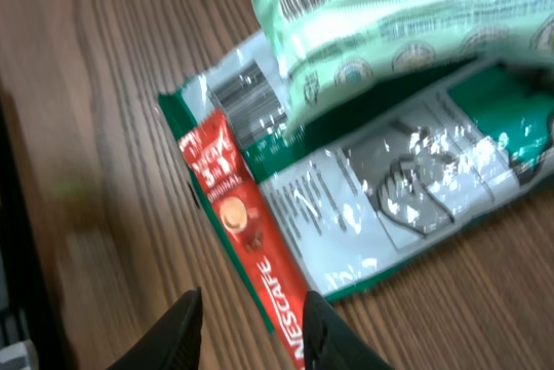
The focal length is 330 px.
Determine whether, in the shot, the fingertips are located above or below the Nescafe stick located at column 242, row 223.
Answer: Below.
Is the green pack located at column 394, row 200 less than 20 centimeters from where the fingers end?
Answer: Yes.
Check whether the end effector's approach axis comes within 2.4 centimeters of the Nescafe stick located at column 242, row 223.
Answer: Yes.
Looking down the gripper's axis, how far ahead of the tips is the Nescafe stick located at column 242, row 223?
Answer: 6.3 centimeters.
